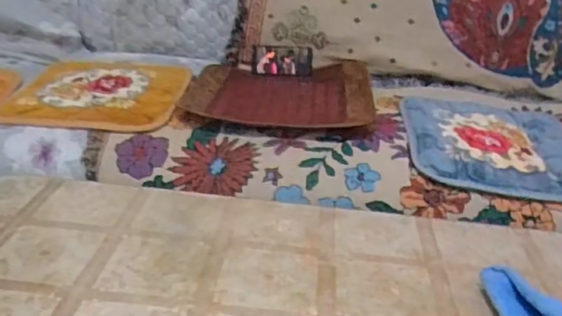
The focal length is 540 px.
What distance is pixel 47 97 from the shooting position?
115.9 cm

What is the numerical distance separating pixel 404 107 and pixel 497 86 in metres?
0.303

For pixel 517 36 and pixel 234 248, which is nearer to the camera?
pixel 234 248

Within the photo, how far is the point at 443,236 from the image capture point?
25.50 inches

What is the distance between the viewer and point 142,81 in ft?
4.142

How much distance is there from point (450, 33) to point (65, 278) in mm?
1100

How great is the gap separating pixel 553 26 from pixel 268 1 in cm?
69.9

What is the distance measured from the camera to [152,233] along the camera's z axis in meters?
0.614

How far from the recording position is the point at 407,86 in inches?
53.89

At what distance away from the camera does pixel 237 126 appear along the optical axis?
3.721ft

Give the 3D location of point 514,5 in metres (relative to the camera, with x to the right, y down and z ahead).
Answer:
(0.561, -0.368, 1.297)

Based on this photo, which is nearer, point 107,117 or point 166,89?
point 107,117

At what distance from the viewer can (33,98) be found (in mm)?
1170

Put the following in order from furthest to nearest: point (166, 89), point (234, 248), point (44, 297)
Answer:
point (166, 89)
point (234, 248)
point (44, 297)

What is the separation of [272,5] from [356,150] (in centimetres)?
51.2

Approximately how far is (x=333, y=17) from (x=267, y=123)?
0.391 metres

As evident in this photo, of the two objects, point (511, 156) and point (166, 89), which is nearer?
point (511, 156)

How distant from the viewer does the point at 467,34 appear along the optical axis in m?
1.326

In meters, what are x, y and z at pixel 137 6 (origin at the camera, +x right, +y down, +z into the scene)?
(-0.377, -0.397, 1.413)

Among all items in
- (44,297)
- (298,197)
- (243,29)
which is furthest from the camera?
(243,29)

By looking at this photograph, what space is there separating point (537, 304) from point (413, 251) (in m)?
0.148

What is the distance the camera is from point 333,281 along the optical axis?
558 mm

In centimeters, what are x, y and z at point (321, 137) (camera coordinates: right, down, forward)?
(8.1, -4.2, 109.1)
